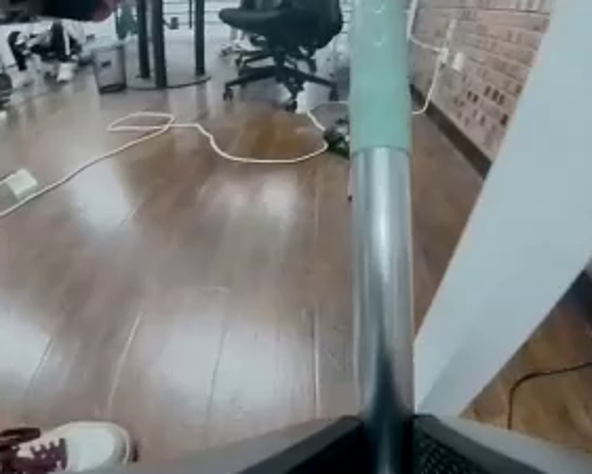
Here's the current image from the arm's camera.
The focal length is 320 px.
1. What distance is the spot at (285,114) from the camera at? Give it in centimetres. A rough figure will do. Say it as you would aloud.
One hundred fifty-seven centimetres
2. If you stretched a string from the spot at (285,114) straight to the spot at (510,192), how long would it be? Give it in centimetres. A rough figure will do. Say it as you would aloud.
One hundred fifty-seven centimetres
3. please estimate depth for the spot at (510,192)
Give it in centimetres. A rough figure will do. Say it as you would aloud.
Thirteen centimetres
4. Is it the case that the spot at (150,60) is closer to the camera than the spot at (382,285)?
Nope
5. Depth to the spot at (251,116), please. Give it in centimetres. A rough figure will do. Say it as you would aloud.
One hundred fifty-two centimetres
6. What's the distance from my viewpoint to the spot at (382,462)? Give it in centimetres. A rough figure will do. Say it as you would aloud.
Nine centimetres
